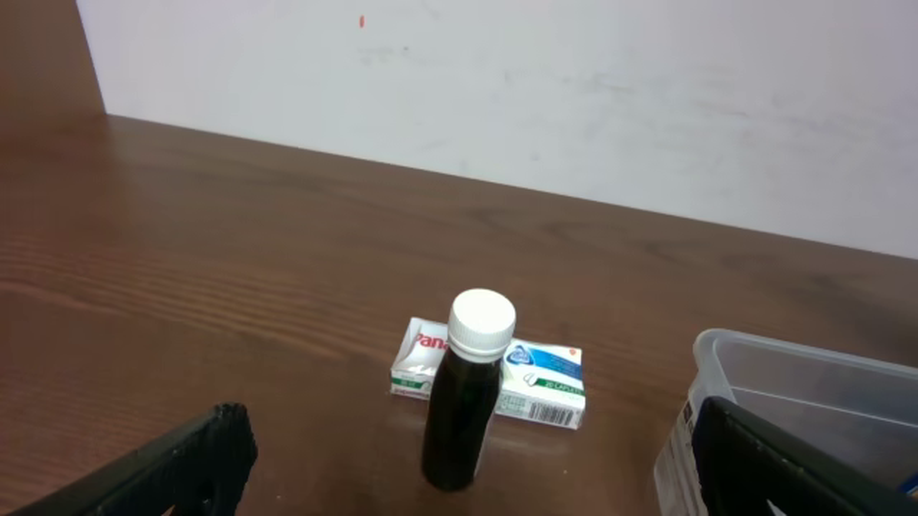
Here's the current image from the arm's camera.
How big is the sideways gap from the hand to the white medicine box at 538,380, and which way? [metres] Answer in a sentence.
I need to move sideways to line up with the white medicine box at 538,380, and the move is 0.048 metres to the right.
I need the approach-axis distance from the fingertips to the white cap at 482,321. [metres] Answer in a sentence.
In the gripper's forward direction, the gap from the tips to the white cap at 482,321 measures 0.102 metres.
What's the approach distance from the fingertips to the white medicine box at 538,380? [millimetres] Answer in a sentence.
Along the tool axis, the white medicine box at 538,380 sits beyond the tool tip by 154 millimetres.
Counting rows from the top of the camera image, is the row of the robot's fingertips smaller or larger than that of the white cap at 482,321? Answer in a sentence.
The row number is larger for the robot's fingertips.
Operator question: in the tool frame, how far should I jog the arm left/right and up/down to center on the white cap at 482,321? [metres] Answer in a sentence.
Aligning the claw with the white cap at 482,321 in the gripper's own frame takes 0.010 metres to the right and 0.043 metres down.
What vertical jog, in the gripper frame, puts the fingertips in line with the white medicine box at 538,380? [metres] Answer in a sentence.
For the arm to point straight at the white medicine box at 538,380, its up/down shift in the gripper's own frame is 0.121 metres down.
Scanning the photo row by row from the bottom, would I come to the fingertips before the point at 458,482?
No.
